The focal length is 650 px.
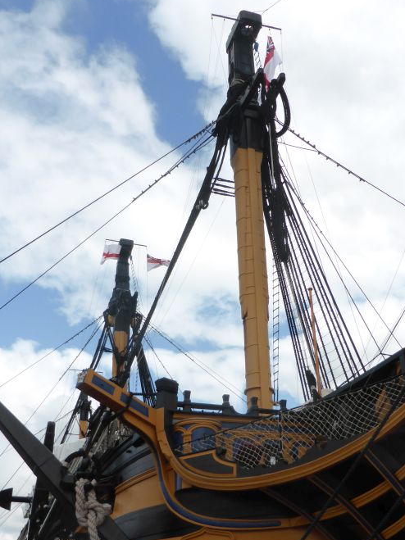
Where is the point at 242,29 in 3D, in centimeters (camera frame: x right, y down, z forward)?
(89, -530, 1528)

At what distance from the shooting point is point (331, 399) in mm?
6707

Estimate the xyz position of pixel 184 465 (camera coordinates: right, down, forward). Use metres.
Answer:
(-0.21, 2.37, 7.69)

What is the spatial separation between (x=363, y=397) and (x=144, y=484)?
12.0 ft

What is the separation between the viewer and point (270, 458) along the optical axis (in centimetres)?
736

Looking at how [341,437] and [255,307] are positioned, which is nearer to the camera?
[341,437]

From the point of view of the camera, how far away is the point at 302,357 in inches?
531

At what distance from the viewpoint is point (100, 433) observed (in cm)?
1022

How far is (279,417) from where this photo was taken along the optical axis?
731 cm

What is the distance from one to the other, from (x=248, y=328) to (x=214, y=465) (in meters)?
4.24

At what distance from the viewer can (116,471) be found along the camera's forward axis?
32.2 ft

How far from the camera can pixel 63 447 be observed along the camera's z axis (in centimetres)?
2245

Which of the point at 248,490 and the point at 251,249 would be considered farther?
the point at 251,249

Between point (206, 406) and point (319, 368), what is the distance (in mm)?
5436

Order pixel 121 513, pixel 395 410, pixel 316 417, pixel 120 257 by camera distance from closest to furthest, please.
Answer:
1. pixel 395 410
2. pixel 316 417
3. pixel 121 513
4. pixel 120 257

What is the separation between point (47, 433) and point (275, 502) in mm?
6932

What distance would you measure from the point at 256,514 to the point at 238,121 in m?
8.58

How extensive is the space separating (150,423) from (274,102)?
794cm

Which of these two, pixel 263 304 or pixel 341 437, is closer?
pixel 341 437

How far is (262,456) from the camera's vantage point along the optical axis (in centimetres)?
730

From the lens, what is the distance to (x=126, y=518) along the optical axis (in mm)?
8713

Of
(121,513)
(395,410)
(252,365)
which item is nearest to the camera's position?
(395,410)

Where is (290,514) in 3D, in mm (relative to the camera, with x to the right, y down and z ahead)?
(995, 2756, 7079)
